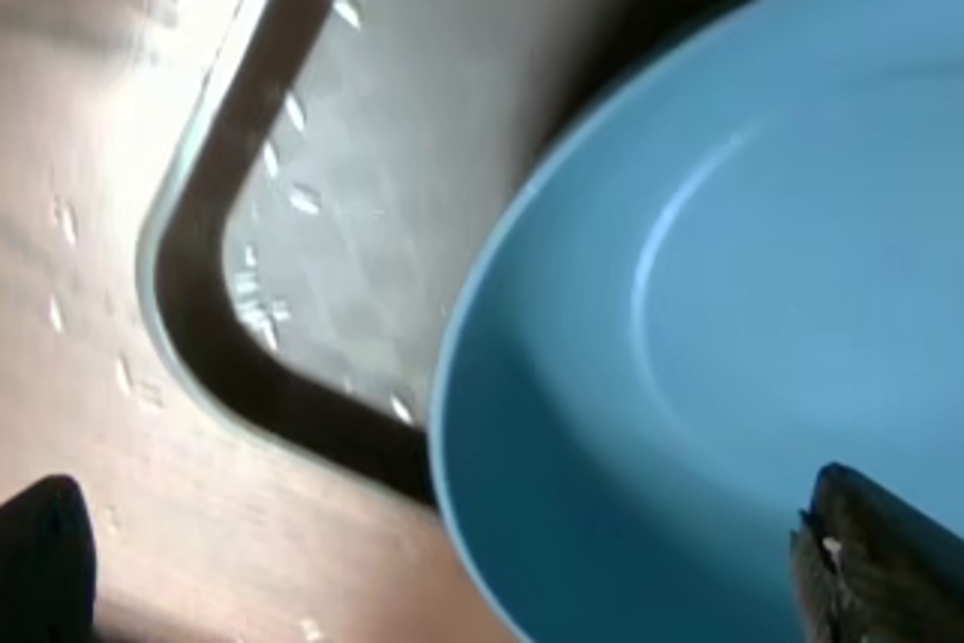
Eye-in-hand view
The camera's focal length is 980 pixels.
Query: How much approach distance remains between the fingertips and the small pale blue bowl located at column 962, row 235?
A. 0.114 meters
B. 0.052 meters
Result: A
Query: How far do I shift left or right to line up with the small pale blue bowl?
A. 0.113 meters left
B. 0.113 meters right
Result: B
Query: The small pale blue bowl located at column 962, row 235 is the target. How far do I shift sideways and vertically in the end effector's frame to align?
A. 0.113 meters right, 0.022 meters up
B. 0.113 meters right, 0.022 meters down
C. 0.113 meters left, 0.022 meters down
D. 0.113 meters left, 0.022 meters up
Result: B
